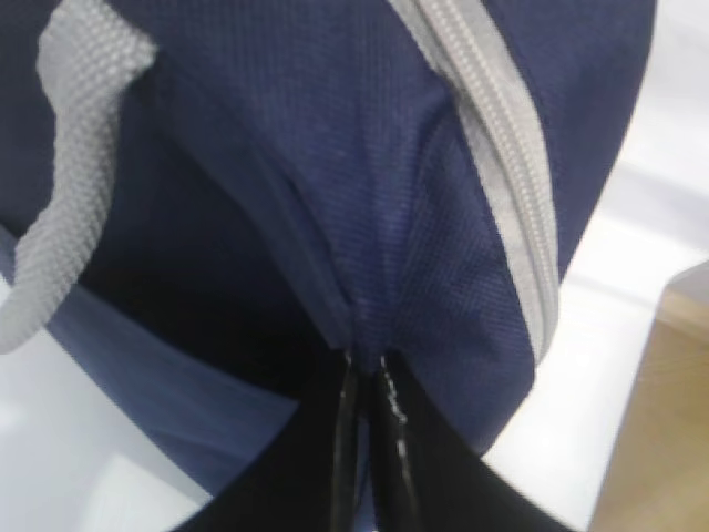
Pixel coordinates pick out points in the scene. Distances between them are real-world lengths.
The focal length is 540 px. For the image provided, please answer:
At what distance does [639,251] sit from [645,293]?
0.025 metres

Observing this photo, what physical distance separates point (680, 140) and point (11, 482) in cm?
39.4

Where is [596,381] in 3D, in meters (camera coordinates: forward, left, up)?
(0.247, -0.109, -0.060)

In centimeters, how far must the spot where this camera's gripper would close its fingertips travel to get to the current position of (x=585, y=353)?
16.9

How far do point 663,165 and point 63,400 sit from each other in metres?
0.340

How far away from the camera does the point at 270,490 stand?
0.225 feet

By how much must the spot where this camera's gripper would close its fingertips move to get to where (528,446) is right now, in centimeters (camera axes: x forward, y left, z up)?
(10.8, -7.0, -5.1)

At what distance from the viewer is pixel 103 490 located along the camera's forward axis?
0.683 feet

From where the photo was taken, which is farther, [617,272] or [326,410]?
[617,272]

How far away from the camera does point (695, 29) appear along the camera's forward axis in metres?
0.422

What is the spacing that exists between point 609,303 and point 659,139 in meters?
0.139

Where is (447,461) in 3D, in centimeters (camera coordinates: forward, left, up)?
(7.6, -1.3, -3.0)

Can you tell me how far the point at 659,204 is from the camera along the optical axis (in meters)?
0.312

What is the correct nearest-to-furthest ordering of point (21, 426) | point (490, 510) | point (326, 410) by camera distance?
point (490, 510) → point (326, 410) → point (21, 426)

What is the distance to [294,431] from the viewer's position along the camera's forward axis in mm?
84

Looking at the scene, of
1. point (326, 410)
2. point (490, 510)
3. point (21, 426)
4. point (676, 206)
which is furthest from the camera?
point (676, 206)

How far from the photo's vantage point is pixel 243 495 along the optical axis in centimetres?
6.8

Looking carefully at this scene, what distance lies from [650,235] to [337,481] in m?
0.281

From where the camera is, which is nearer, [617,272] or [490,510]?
[490,510]

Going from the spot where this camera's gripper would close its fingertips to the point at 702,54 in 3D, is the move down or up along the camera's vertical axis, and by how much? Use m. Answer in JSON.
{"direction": "up", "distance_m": 0.174}

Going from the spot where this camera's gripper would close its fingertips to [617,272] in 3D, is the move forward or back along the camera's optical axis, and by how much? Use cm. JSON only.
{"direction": "forward", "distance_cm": 15.9}

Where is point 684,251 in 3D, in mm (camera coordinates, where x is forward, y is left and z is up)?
(296, -177, -2)

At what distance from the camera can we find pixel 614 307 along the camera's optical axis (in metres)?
0.267

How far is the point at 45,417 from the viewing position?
0.217 m

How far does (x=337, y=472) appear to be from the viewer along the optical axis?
0.073 metres

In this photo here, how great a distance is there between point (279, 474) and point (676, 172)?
336 mm

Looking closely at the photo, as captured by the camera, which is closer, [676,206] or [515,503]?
[515,503]
